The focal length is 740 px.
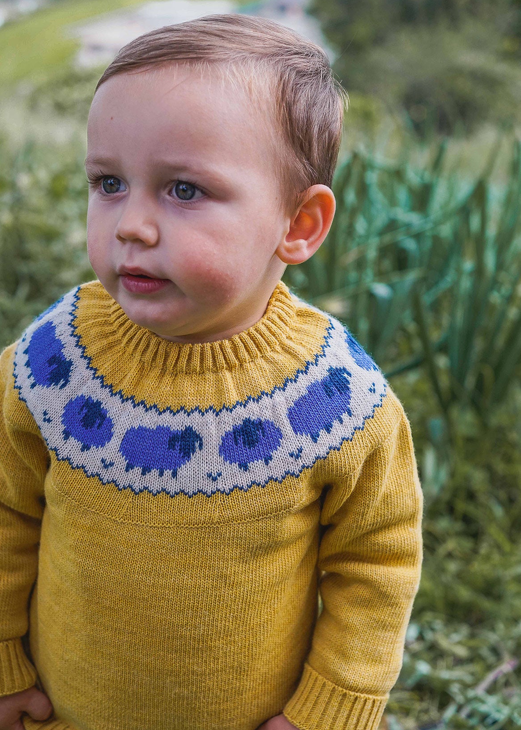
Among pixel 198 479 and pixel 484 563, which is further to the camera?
pixel 484 563

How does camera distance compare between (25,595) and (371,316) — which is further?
(371,316)

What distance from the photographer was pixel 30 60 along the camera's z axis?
8.31m

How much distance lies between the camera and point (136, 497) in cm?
100

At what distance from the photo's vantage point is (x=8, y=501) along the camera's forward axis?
1143 millimetres

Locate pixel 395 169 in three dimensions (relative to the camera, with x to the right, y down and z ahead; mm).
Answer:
(492, -712, 2720)

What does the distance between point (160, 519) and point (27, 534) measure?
32 cm

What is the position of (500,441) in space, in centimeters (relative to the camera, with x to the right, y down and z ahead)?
(85, 27, 263)

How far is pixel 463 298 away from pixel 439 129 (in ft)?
41.0

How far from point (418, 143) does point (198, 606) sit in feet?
10.3

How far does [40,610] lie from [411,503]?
613 millimetres

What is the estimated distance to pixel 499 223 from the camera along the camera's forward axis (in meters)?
2.58

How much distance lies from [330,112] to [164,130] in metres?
0.26

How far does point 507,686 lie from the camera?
1.92 meters

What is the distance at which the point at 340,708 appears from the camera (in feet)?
3.63

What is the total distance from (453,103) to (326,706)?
500 inches

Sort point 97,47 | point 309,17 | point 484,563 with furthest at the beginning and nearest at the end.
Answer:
point 309,17 → point 97,47 → point 484,563

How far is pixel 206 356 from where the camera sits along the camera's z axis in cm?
101

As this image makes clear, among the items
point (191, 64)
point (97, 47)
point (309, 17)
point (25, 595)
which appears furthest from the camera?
point (309, 17)

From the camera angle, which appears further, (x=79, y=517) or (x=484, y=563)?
(x=484, y=563)

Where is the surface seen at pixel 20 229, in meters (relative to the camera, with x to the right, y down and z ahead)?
(-1.02, -0.58, 3.16)

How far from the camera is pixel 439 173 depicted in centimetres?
263

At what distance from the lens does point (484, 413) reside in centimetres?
246
